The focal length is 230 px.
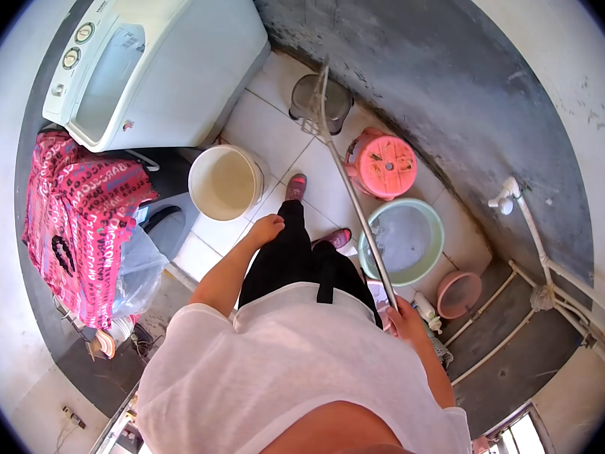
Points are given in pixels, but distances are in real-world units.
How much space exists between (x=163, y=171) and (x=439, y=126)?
145.6 centimetres

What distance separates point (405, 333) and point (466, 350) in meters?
1.110

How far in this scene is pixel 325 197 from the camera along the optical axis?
3.994 ft

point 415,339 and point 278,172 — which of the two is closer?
point 415,339

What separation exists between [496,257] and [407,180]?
0.993 metres

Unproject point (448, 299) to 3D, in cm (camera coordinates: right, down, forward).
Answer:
(99.2, 49.0, 128.8)

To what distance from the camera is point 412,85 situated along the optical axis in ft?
1.893

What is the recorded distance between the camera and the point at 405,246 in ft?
3.996

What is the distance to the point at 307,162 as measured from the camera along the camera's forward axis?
1184 millimetres

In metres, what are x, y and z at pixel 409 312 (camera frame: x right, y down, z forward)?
(0.237, 0.190, 0.452)

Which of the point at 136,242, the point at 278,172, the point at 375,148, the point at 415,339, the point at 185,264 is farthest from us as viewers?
the point at 185,264

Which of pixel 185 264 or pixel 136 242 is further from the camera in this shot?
pixel 185 264

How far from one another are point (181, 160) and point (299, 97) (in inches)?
37.28

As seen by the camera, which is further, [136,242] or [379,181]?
[379,181]

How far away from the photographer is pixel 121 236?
534 mm

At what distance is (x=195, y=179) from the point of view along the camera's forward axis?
88.4 cm

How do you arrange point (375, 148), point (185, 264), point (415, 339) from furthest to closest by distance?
point (185, 264) > point (375, 148) > point (415, 339)

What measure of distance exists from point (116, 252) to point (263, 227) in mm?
513

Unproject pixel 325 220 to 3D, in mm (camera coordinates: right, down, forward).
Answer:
(123, -34, 1254)

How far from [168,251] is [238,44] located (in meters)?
1.114

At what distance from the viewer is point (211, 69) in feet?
2.091

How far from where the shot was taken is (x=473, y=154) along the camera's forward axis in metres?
0.633

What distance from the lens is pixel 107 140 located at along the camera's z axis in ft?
1.424
